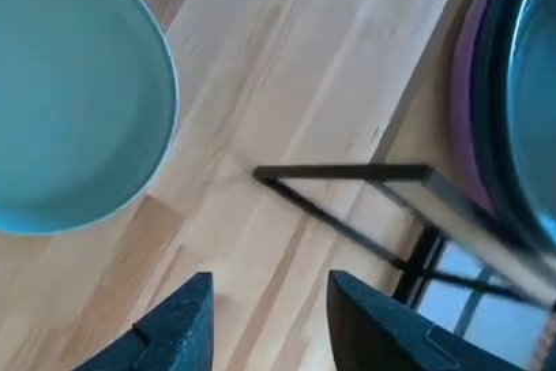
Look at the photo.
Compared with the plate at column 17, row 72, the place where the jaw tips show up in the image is lower.
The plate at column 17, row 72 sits 263mm from the gripper's fingertips.
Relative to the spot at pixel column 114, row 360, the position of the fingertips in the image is higher.
